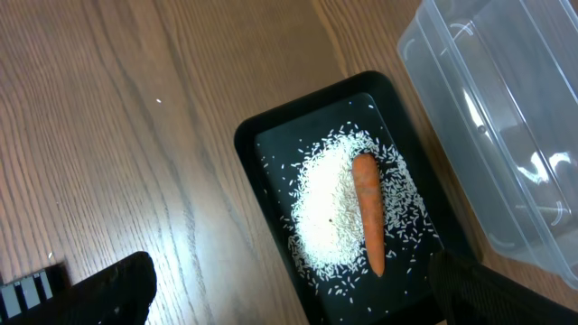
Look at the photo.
1. Which direction in the camera image, right or left, would you advise sending the gripper so it ends up farther from the carrot?
left
2. As the wrist camera sees it, which direction, right or left, brings the gripper toward contact with the carrot?
right
